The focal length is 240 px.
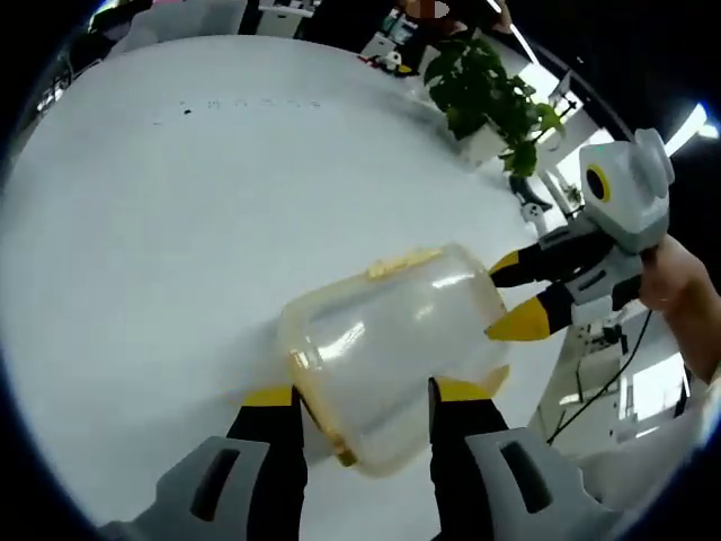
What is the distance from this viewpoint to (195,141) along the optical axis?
0.193 metres

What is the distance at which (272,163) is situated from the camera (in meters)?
0.229

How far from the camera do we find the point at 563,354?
210.9cm

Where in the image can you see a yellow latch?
[319,397]

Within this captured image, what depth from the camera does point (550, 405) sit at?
1.628m

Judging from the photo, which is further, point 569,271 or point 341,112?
point 341,112

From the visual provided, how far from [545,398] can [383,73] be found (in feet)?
9.142

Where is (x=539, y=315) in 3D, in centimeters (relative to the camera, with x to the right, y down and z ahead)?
(11.5, 2.9, 12.7)

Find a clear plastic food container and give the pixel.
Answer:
(389, 338)

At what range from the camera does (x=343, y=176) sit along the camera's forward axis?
271 millimetres

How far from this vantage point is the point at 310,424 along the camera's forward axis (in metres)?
0.146

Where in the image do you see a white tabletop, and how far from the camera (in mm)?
[169,225], 151 mm

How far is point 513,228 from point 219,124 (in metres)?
0.590

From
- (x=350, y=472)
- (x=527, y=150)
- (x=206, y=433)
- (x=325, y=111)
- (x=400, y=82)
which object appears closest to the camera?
(x=206, y=433)

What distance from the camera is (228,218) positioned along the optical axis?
182 millimetres

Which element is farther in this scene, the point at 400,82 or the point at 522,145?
the point at 400,82

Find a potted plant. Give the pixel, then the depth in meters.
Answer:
(486, 96), 0.337 meters

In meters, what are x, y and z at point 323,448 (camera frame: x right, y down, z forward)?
(-0.032, 0.132, 0.142)

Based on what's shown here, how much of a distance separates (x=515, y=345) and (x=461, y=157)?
41.2 cm

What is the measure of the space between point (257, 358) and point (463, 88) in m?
0.573

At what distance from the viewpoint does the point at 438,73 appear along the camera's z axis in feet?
1.186
